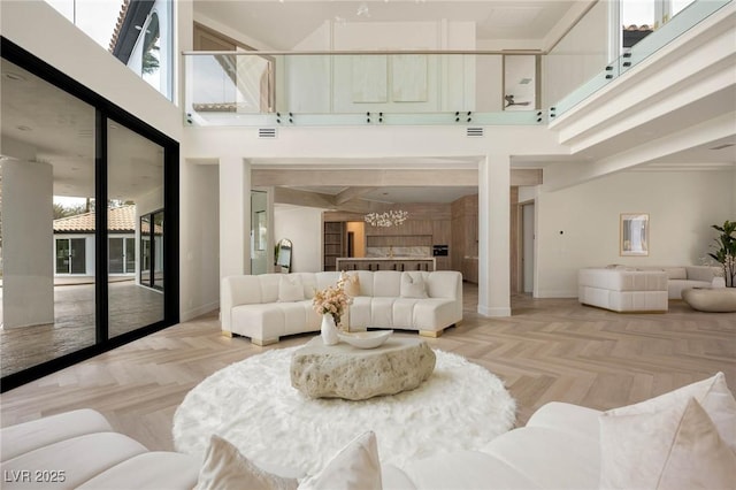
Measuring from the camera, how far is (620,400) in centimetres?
259

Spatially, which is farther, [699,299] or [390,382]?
[699,299]

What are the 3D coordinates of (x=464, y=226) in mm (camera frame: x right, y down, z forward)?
(3020, -597, 10789)

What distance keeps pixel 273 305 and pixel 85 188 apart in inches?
97.4

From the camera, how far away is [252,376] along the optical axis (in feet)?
10.1

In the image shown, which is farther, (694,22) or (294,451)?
(694,22)

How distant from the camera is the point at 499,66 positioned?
18.5 ft

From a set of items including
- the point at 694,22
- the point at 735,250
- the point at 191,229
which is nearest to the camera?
the point at 694,22

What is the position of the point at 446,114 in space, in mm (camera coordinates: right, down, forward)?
(1310, -2171, 5707)

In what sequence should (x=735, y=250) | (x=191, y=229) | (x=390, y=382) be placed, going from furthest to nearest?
(x=735, y=250) > (x=191, y=229) > (x=390, y=382)

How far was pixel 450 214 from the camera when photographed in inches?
477

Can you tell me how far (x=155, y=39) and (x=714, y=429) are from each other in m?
7.00

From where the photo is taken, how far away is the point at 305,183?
730cm

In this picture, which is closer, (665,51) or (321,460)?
(321,460)

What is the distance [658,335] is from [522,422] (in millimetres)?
3693

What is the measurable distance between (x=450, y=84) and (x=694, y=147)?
338 cm

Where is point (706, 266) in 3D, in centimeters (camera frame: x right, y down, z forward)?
(726, 46, 736)

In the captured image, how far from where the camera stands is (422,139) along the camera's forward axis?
5727 millimetres

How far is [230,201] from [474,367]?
451 cm

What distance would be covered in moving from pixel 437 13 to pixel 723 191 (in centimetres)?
761

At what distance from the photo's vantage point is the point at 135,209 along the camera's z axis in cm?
481

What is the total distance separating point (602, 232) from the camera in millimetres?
8000

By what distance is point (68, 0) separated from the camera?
132 inches
